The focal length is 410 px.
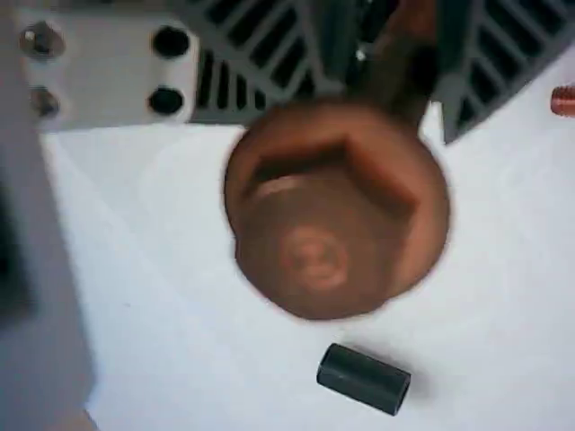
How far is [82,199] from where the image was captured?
0.807 ft

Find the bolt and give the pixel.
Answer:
(337,211)
